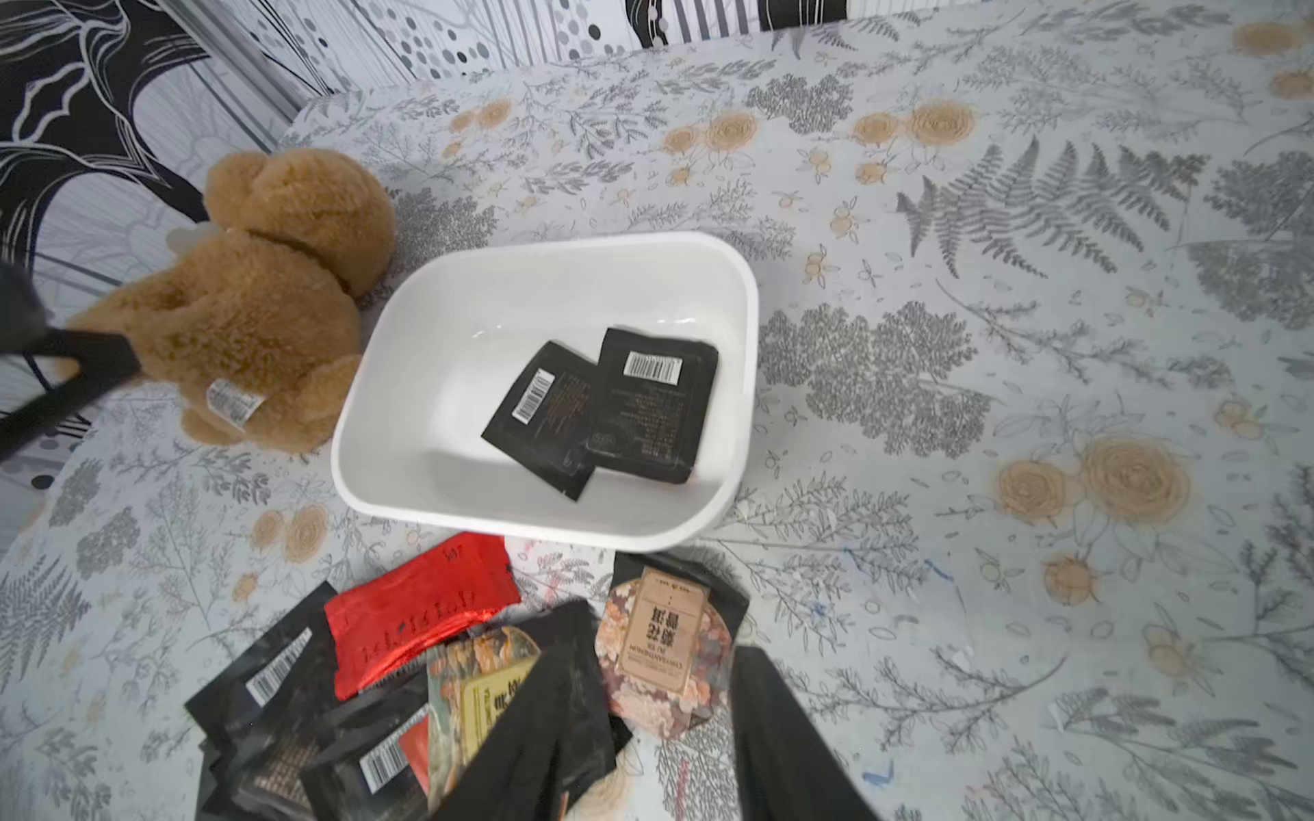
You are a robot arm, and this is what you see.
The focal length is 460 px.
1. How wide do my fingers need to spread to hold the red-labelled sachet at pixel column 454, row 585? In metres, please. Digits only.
0.048
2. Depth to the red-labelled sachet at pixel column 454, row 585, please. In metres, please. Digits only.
0.264
